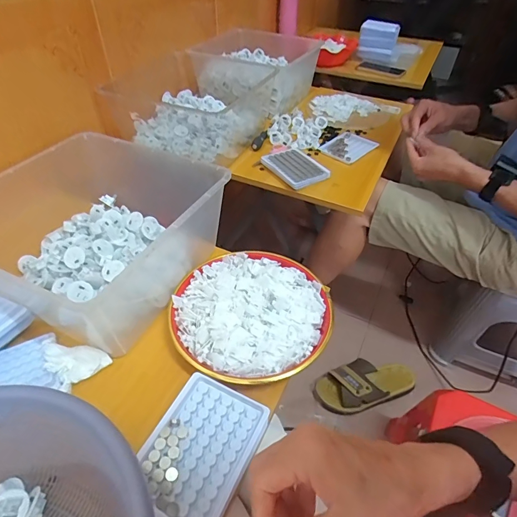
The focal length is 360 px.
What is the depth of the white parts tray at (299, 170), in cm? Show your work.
Endpoints: (260, 159), (330, 175)
Real size ≈ 15.6 cm
Size in pixels = √((330 − 260)² + (175 − 159)²) = 72 px
Distance = focal length × real size ÷ size in pixels = 360 × 15.6 ÷ 72 = 78.0 cm
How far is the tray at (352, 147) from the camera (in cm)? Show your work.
Endpoints: (318, 148), (379, 144)
Real size ≈ 15.1 cm
Size in pixels = √((379 − 318)² + (148 − 144)²) = 61 px
Distance = focal length × real size ÷ size in pixels = 360 × 15.1 ÷ 61 = 89.1 cm
